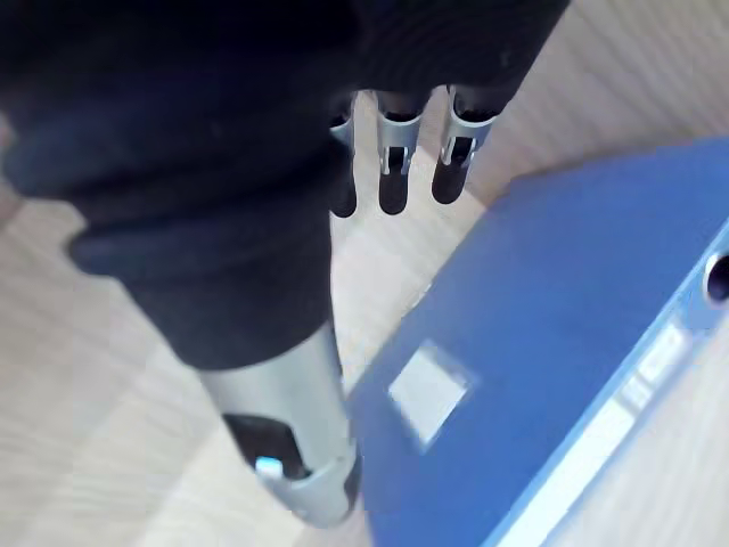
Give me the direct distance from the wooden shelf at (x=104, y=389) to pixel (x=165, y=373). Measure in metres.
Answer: about 0.049 metres
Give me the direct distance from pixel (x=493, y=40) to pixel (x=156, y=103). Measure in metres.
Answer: about 0.056 metres
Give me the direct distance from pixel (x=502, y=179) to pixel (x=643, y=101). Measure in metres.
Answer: about 0.130 metres
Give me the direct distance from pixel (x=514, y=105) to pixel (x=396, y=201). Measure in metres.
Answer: about 0.146 metres
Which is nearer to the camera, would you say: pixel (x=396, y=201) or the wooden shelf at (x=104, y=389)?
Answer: pixel (x=396, y=201)
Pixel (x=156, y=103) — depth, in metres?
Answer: about 0.038 metres
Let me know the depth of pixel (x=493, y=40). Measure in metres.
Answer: about 0.060 metres
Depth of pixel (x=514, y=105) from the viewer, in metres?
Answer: about 0.262 metres
